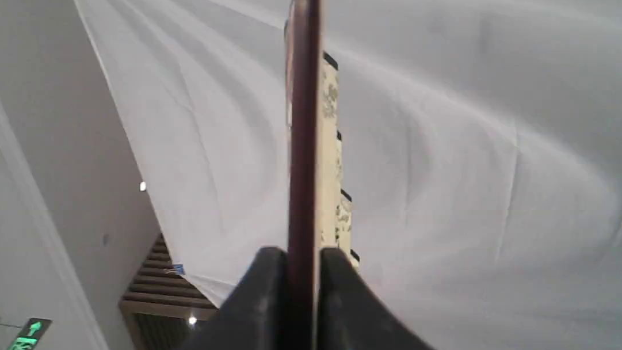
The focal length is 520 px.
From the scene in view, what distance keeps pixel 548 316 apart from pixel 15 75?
269.8 cm

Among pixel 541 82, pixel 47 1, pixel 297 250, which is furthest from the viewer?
pixel 47 1

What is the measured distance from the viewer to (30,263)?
3456 mm

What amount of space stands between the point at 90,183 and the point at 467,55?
9.925ft

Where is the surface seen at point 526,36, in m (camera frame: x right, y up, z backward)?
(0.429, 0.276, -1.046)

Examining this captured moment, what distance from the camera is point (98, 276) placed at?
12.403 feet

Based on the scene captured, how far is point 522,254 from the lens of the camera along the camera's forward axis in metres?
1.447

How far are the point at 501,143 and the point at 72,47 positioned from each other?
274.4 cm

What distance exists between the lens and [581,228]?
4.393ft

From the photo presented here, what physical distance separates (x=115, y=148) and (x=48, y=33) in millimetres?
1015

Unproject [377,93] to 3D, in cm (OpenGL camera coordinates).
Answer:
(15.4, 18.8, -120.0)

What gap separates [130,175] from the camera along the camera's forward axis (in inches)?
155.17

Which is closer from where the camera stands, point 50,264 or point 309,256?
point 309,256

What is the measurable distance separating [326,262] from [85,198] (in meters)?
3.691

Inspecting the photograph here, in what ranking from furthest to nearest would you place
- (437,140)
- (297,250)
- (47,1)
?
(47,1) → (437,140) → (297,250)

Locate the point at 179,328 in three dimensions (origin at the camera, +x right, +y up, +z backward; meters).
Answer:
(-1.129, -1.322, -4.509)

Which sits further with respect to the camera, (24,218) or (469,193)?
(24,218)

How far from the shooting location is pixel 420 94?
1.181 metres

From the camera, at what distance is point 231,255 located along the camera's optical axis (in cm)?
171.2

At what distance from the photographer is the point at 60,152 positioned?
10.339 feet

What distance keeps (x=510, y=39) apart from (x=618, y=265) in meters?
0.736

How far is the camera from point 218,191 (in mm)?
1515

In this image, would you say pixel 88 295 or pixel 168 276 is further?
pixel 168 276
